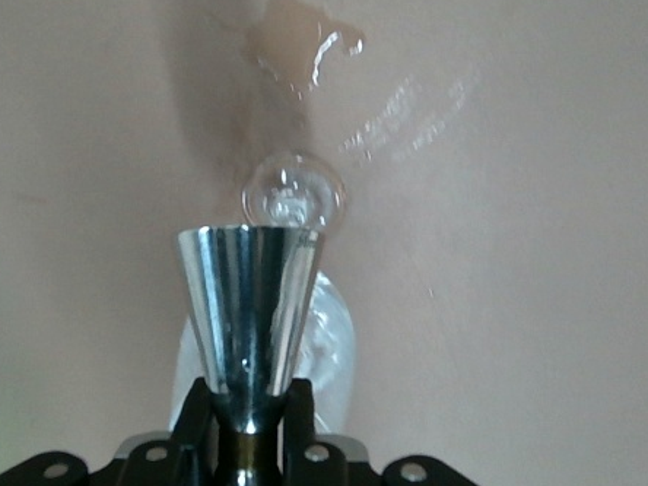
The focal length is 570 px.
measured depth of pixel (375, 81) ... 332mm
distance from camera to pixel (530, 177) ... 361mm
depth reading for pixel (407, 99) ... 337mm
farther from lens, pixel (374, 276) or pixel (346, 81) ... Pixel (374, 276)
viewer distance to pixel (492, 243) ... 387mm
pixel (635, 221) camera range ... 375mm
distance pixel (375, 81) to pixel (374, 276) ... 140mm
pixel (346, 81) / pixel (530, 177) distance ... 131mm
